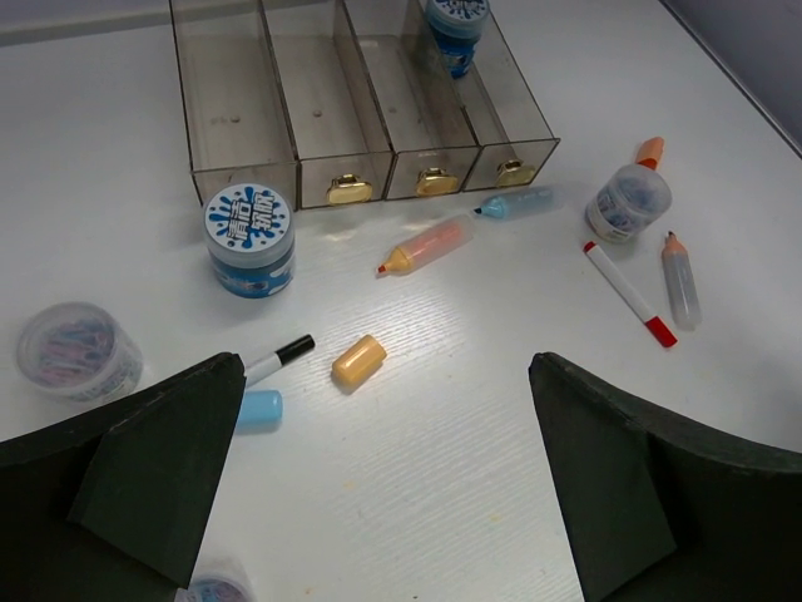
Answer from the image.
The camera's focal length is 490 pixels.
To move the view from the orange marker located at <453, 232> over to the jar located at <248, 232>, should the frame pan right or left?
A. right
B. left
B
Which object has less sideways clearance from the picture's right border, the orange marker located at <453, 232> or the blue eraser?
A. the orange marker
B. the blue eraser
A
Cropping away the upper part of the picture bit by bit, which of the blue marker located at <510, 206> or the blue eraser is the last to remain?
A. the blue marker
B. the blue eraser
B
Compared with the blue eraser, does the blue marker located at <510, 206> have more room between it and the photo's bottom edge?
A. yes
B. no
A
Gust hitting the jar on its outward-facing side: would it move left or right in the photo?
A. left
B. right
B
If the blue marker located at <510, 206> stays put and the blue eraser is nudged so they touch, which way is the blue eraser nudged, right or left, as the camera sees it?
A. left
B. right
B
